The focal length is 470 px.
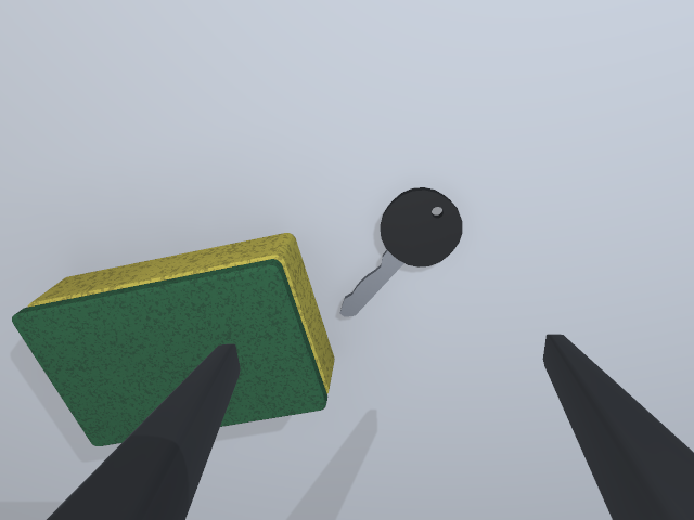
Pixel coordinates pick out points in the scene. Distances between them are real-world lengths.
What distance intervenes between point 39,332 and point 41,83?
7.7 cm

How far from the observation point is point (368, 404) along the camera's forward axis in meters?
0.198

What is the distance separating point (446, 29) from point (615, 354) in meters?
0.136

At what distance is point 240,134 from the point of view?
0.155 m

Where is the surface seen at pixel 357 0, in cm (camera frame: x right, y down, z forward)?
(0.3, -7.4, 13.5)

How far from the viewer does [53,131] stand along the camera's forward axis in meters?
0.160

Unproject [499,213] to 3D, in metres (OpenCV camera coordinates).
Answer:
(0.052, -0.016, 0.158)

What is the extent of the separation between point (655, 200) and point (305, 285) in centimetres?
12.2

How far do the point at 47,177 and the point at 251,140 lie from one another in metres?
0.070

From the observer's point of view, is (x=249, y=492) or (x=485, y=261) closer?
(x=485, y=261)

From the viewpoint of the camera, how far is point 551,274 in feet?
0.542

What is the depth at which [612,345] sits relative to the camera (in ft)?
0.575

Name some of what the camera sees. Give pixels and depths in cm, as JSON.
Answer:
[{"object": "key", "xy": [409, 241], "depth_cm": 16.1}, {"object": "sponge", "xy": [172, 325], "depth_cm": 15.4}]

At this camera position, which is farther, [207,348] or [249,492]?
[249,492]

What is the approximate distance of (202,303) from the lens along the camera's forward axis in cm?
14.9

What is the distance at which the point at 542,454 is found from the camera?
7.96 inches

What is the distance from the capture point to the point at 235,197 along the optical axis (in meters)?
0.164
